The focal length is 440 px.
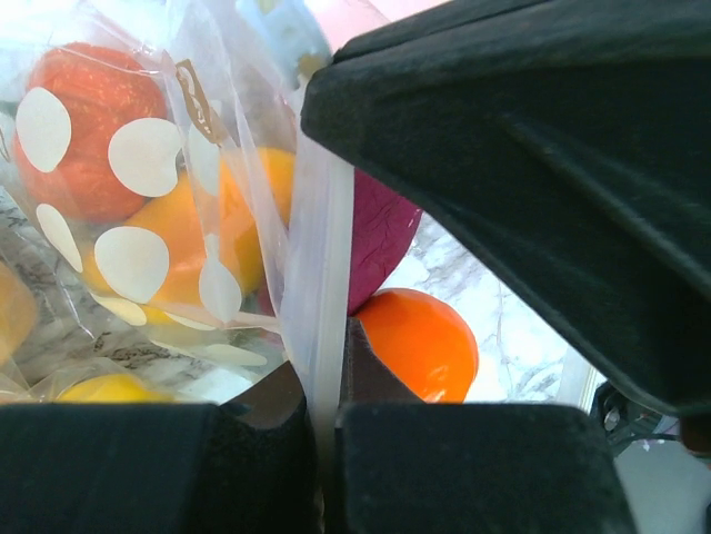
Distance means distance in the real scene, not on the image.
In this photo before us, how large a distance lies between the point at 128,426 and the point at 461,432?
0.025 m

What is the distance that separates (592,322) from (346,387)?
46 mm

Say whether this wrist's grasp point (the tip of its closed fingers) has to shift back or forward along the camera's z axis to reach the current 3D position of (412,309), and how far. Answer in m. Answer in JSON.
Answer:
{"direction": "forward", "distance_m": 0.036}

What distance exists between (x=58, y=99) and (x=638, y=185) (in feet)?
0.590

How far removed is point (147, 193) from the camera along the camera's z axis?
0.151 meters

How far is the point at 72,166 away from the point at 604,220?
16.5 cm

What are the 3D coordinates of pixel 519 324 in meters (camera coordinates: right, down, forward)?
(0.158, 0.051, 0.431)

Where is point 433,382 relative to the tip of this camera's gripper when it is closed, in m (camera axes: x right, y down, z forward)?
(0.036, 0.024, 0.022)

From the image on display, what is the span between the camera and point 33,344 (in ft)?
0.783

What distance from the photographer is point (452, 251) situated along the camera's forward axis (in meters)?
0.369

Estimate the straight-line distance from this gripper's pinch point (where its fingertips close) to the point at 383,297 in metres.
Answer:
0.045

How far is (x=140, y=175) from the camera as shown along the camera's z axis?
150mm

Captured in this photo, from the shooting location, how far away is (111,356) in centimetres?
25.9

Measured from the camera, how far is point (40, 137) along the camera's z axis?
0.151 m

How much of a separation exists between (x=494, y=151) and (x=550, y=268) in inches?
0.91

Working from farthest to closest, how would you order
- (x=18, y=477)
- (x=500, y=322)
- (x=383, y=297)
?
(x=500, y=322), (x=383, y=297), (x=18, y=477)

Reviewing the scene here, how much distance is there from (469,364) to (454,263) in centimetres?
20.0

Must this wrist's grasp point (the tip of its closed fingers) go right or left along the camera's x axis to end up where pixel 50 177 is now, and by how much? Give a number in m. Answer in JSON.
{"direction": "left", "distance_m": 0.102}

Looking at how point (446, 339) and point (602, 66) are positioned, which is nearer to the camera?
point (602, 66)

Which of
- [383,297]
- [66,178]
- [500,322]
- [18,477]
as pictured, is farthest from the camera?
[500,322]

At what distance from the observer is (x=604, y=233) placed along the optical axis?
0.213ft

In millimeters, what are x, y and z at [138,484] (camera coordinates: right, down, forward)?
(-15, 15, 30)

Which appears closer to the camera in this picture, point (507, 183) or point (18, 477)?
point (18, 477)

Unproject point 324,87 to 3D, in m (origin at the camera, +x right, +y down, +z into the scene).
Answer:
(-0.006, -0.030, 0.071)

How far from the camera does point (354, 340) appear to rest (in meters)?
0.117

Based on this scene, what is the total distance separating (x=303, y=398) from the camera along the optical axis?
0.081 metres

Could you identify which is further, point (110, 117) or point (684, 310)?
point (110, 117)
